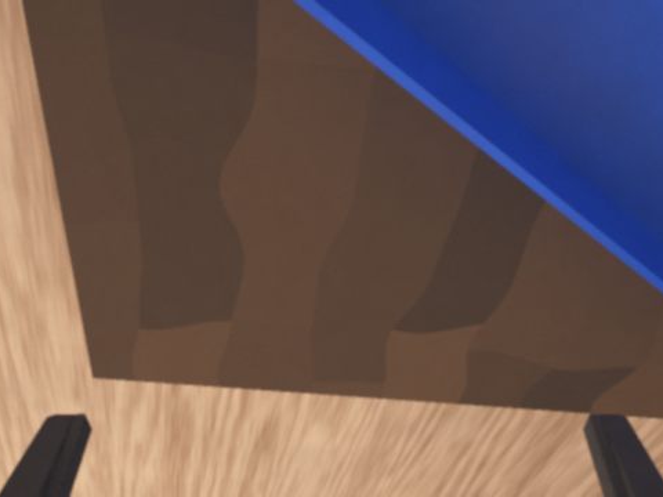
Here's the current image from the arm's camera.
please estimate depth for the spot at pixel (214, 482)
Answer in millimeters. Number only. 323
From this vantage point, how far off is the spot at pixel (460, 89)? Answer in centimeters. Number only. 15.0
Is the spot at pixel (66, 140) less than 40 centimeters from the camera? Yes.
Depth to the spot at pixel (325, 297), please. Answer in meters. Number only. 0.223
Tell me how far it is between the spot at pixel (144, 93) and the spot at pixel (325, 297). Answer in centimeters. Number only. 9.1
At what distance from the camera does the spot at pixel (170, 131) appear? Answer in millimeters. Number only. 176
